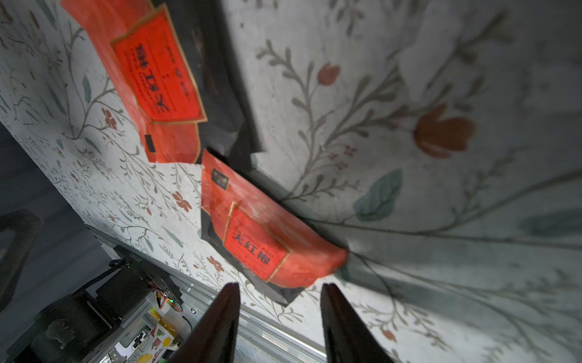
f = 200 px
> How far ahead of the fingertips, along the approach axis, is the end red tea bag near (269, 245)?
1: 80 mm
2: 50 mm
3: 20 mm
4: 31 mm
3
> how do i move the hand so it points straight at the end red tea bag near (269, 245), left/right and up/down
left: 7 mm and up: 10 mm
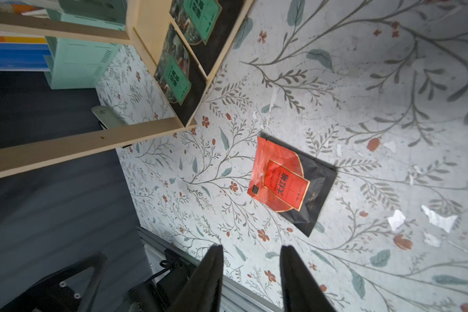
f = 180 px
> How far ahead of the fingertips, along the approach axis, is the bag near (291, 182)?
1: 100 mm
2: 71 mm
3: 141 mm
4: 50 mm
1
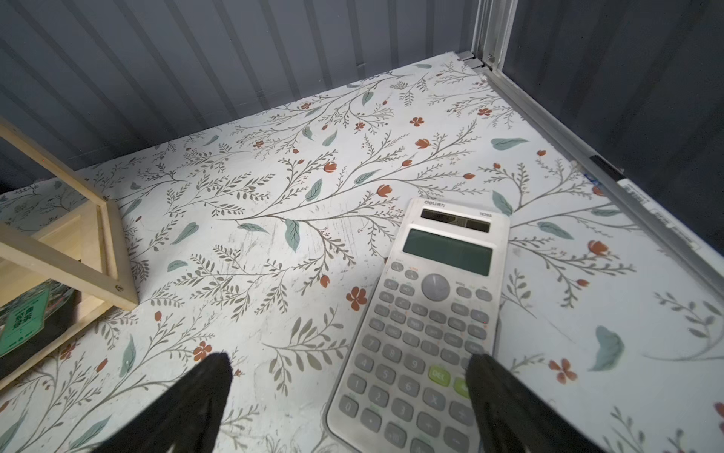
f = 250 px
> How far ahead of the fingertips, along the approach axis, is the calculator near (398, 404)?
23 mm
